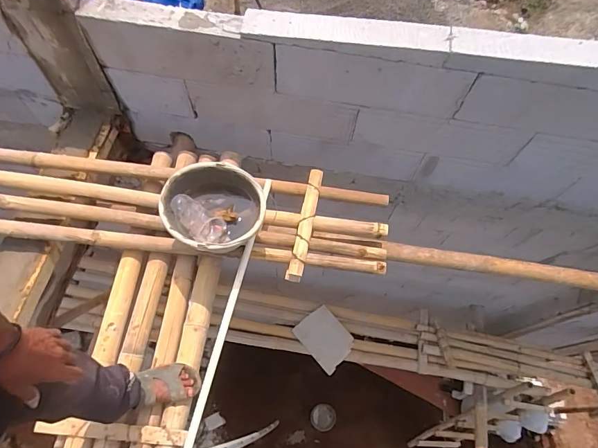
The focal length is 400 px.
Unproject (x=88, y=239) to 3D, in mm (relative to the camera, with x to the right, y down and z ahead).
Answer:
(-676, 51, 1282)

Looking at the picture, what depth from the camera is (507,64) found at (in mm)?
1116

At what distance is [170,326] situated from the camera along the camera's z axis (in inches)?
49.89

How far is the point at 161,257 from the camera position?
1.34 metres

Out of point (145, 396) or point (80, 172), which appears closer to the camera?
point (145, 396)

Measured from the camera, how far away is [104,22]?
4.039 feet

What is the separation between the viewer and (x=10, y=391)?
0.52 m

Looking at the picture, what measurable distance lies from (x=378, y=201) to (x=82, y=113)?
1243 mm

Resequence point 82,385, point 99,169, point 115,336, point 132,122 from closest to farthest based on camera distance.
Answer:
point 82,385, point 115,336, point 99,169, point 132,122

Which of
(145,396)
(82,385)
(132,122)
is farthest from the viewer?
(132,122)

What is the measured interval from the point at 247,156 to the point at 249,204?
1.675ft

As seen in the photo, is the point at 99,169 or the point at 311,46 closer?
the point at 311,46

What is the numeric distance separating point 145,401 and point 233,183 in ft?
2.19

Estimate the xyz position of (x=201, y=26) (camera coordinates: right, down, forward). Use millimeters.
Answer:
(-295, -597, 1205)

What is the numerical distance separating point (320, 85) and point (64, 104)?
1.05m

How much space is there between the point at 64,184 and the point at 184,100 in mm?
514

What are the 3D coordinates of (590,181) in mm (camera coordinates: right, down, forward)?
(1127, -163, 1514)

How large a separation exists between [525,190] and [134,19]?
1.58 meters

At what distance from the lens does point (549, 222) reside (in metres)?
1.84

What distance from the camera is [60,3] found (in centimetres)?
119.0

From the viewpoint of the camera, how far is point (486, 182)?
1.63 metres

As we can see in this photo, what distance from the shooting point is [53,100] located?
62.57 inches
